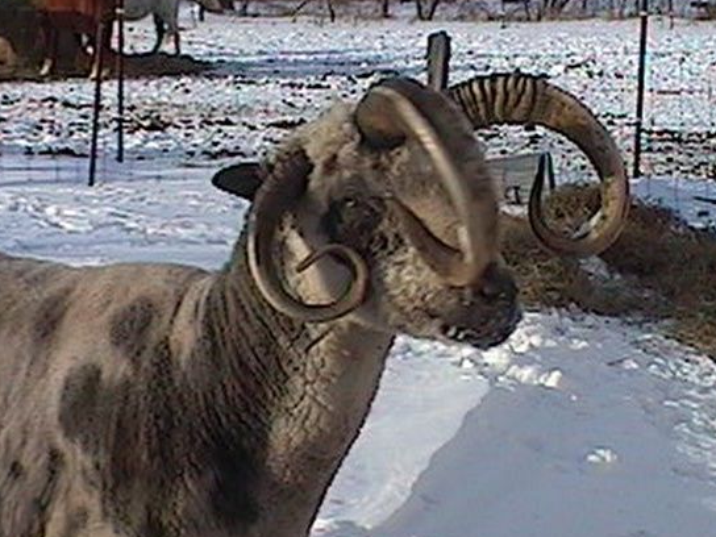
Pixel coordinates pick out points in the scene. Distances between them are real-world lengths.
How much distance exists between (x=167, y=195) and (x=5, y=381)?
7.84m

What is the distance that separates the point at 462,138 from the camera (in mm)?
2503

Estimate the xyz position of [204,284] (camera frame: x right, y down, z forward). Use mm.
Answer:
(-315, 34, 3171)

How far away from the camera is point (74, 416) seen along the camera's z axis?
3080mm

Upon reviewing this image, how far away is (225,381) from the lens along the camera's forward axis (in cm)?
296

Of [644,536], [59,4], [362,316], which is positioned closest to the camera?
[362,316]

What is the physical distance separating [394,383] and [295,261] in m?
3.57

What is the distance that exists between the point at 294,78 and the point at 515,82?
1967cm

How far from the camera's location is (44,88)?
64.8ft

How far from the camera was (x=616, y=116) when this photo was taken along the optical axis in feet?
56.4

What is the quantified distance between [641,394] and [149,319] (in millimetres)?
3867

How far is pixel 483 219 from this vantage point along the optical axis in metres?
2.47

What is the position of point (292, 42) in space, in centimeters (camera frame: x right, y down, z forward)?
(-130, -449, 3061)

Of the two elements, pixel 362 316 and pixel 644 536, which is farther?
pixel 644 536

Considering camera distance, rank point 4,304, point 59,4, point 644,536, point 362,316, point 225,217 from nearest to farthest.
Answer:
point 362,316
point 4,304
point 644,536
point 225,217
point 59,4

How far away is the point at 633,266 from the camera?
869 centimetres

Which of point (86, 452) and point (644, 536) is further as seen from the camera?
point (644, 536)

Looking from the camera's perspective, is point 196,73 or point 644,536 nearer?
point 644,536

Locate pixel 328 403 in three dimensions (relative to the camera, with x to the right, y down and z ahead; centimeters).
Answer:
(-6, 25, 288)

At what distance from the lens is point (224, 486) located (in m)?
2.93

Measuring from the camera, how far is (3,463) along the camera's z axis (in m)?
3.16

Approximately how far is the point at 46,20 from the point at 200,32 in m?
11.6

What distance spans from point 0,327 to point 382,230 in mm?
1068
